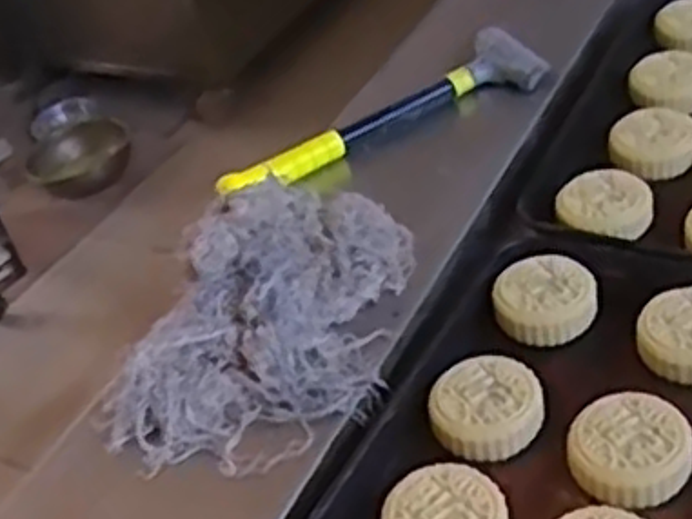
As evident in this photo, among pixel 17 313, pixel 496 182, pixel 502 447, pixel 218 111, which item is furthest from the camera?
pixel 218 111

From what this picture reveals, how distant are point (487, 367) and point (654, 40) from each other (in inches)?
17.46

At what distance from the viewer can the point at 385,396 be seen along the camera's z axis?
0.689 m

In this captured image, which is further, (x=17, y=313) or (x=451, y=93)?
(x=17, y=313)

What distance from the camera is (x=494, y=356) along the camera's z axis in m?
0.698

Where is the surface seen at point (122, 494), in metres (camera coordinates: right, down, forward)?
(-0.139, 0.146, 0.666)

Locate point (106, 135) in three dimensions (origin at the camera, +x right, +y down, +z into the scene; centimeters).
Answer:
(-61.1, -31.7, 270.1)

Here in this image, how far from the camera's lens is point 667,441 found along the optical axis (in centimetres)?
61.7

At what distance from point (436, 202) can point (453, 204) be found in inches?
0.55

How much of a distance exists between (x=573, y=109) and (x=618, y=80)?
2.49 inches

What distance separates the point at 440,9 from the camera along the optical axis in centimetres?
105.3

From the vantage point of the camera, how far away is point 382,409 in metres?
0.676

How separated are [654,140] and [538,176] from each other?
0.099m

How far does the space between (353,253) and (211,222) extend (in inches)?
4.05

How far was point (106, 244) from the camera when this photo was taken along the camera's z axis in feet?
8.086

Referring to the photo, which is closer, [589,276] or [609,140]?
[589,276]

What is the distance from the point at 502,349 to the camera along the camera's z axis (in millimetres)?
723

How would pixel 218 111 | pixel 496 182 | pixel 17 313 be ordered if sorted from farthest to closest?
pixel 218 111, pixel 17 313, pixel 496 182

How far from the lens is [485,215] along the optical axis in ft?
2.695

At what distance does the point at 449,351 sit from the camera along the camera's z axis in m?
0.713

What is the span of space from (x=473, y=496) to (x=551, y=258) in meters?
0.218

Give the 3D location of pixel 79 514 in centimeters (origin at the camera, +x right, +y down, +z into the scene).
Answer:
(-16.3, 15.6, 65.8)

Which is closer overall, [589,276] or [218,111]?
[589,276]
